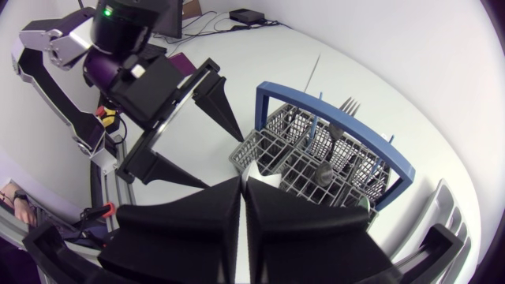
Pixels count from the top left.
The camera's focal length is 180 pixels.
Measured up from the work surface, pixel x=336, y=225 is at 29.3 centimetres.
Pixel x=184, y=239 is 29.5 centimetres above the work surface.
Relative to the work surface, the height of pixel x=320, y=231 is 29.2 centimetres.
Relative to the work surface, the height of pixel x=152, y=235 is 29.7 centimetres.
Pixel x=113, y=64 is 29.3 centimetres above the work surface.
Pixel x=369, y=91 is 0.0 centimetres above the work surface.
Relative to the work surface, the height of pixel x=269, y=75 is 0.0 centimetres.
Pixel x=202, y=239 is 29.6 centimetres above the work surface.
